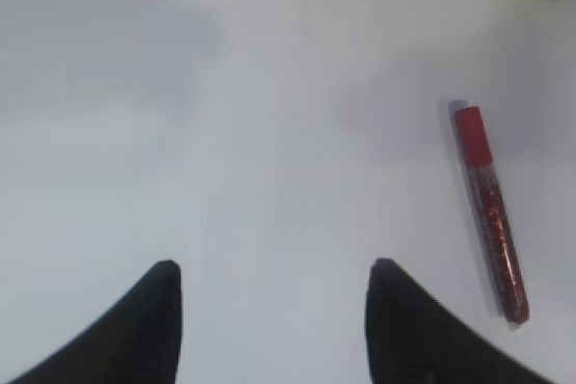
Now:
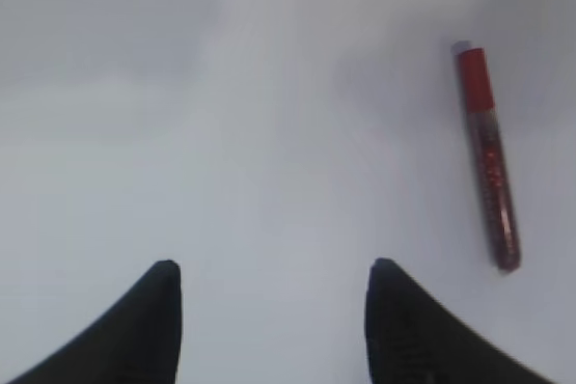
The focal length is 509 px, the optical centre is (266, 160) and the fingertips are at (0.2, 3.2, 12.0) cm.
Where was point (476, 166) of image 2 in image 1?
[478, 218]
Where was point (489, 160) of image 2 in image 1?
[491, 214]
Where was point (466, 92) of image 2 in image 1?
[465, 148]
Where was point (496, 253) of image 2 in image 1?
[504, 305]
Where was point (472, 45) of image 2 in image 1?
[469, 103]
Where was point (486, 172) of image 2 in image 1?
[489, 226]
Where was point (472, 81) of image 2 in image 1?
[470, 137]
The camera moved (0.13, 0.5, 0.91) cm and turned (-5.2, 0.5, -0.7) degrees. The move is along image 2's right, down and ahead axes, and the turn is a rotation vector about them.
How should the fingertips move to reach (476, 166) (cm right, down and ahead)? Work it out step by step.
In image 1: (478, 218)
Lens distortion: small, but the parallax is too slight for a reliable depth
Depth by eye ≈ 28.5 cm
Right of the camera = (x - centre x) · depth / focal length = (476 - 266) · 28.5 / 509 = 11.8 cm
Down from the camera = (y - centre y) · depth / focal length = (166 - 160) · 28.5 / 509 = 0.3 cm
From the fingertips = (right, down, depth) - fingertips = (11.8, 0.3, 28.5) - (0.2, 3.2, 12.0) = (11.6, -2.9, 16.5) cm
Between the fingers? no
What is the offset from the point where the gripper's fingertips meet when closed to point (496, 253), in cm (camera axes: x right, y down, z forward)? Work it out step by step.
In image 1: (504, 305)
Lens distortion: small
With the camera's turn undone = (504, 305) rotated by (5.2, -0.5, 0.7) degrees = (492, 258)
Disparity in y = 258 - 253 = 5 px, too small to triangulate
Depth by eye ≈ 29.0 cm
Right of the camera = (x - centre x) · depth / focal length = (496 - 266) · 29.0 / 509 = 13.1 cm
Down from the camera = (y - centre y) · depth / focal length = (253 - 160) · 29.0 / 509 = 5.3 cm
From the fingertips = (right, down, depth) - fingertips = (13.1, 5.3, 29.0) - (0.2, 3.2, 12.0) = (12.9, 2.1, 17.0) cm
Between the fingers? no
